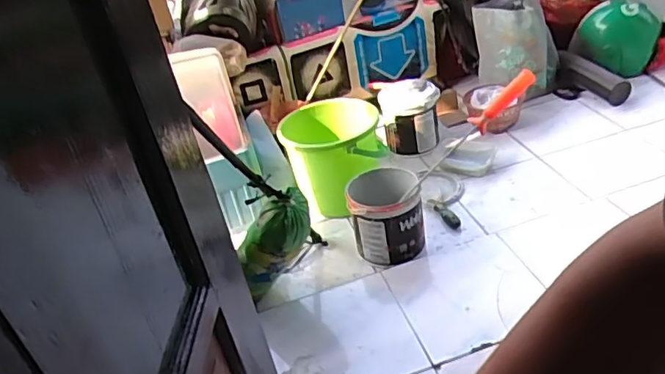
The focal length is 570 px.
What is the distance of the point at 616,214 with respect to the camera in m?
1.324

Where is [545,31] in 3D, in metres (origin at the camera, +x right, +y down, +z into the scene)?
(0.670, -0.490, 1.781)

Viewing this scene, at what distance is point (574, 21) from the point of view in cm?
188.7

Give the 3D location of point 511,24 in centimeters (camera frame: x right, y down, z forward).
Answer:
(54.0, -49.1, 171.4)

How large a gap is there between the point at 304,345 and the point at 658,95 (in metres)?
1.330

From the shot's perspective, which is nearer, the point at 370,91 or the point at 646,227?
the point at 646,227

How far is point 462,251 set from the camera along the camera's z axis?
1299 mm

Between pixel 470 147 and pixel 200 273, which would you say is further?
pixel 470 147

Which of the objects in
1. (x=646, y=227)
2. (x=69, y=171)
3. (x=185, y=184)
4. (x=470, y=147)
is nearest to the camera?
(x=646, y=227)

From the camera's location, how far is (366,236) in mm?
1298

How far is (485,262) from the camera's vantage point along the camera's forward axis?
1254mm

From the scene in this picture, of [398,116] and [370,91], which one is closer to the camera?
[398,116]

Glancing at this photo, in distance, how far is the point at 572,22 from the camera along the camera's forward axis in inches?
74.01

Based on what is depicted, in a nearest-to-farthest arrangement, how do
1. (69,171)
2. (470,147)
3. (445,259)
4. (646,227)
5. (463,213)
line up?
(646,227) → (69,171) → (445,259) → (463,213) → (470,147)

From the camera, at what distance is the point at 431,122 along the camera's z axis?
1693mm

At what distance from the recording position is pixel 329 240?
1453 millimetres

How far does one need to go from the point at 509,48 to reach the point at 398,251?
843 mm

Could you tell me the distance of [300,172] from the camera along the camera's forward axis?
153.2cm

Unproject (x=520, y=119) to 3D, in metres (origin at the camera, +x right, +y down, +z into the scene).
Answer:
(0.566, -0.204, 1.705)

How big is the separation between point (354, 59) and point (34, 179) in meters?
1.480

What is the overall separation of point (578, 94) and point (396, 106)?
59.3 centimetres

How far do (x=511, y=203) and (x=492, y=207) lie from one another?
0.048 meters

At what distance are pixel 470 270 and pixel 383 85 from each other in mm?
730
